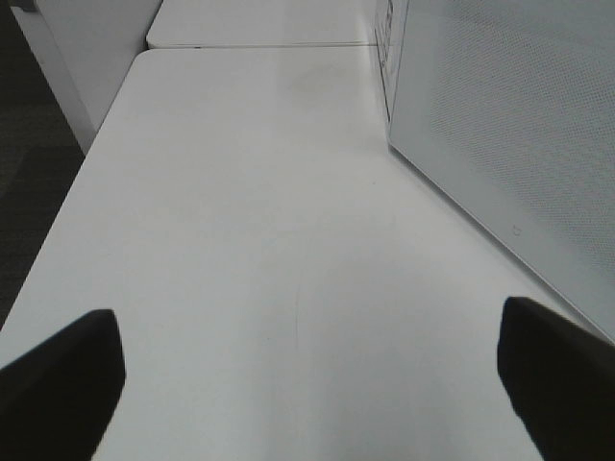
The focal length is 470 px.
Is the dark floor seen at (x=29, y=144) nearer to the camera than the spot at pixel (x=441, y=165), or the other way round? spot at pixel (x=441, y=165)
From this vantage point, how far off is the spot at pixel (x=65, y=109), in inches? 22
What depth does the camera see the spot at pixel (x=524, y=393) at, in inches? 4
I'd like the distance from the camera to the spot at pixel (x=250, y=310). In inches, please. 16
